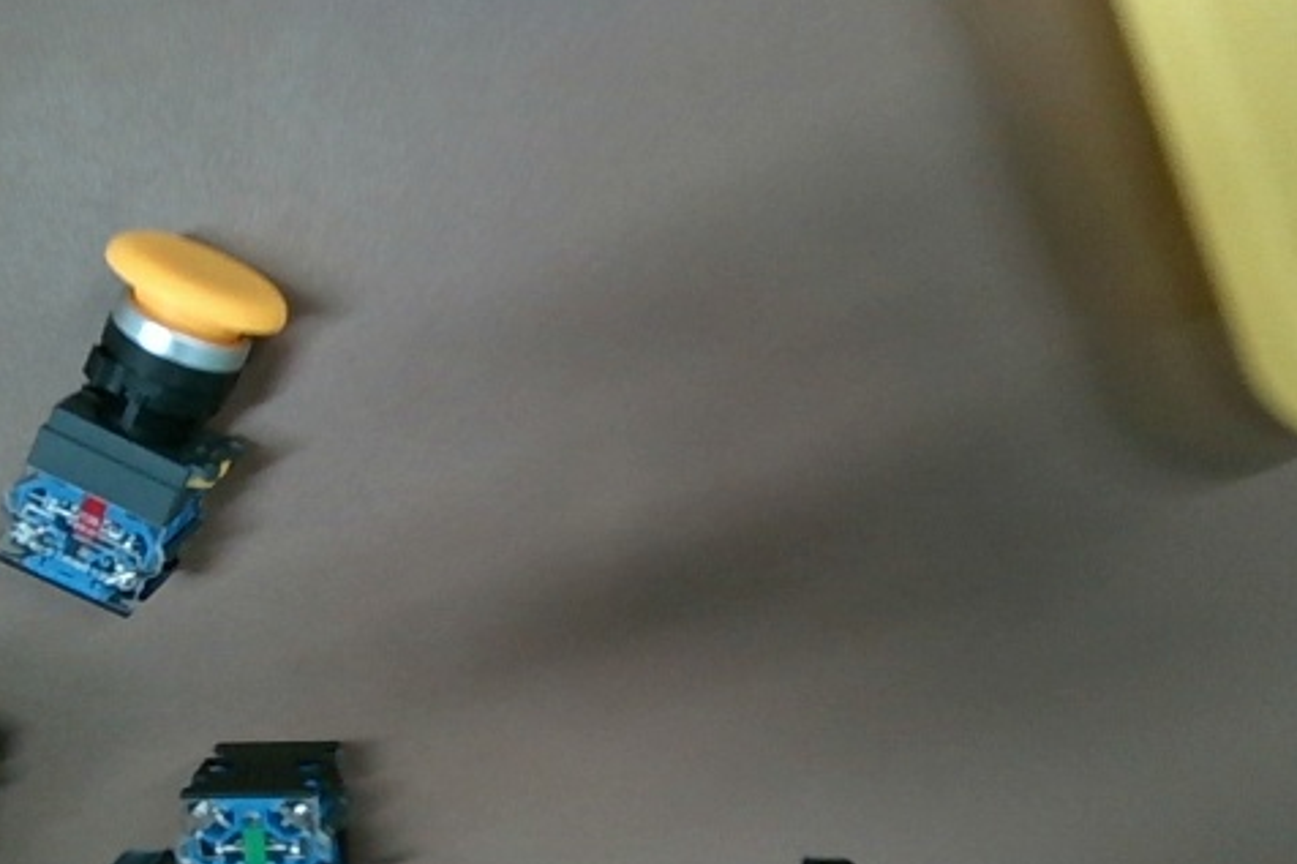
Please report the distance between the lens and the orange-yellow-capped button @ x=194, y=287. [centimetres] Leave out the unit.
21.3

